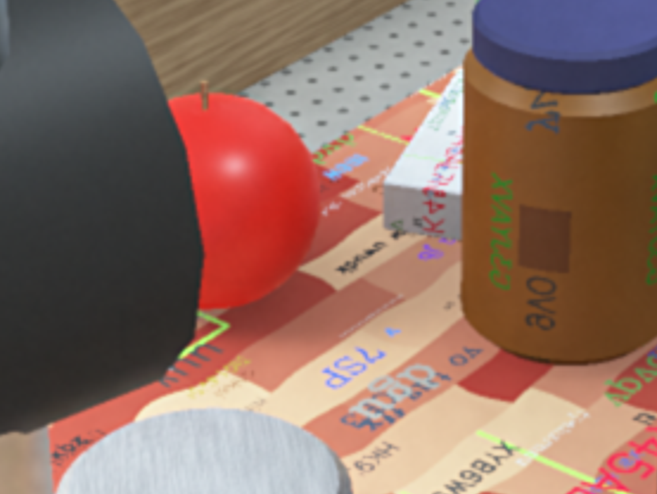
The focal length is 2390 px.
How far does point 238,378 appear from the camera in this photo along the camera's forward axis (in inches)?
31.32

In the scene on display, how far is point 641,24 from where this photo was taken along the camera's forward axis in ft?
2.479

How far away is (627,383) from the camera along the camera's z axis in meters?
0.788

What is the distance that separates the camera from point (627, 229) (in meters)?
0.769

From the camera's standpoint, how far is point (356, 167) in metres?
0.923

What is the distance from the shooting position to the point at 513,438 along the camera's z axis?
763 millimetres

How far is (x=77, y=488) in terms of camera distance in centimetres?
68.4
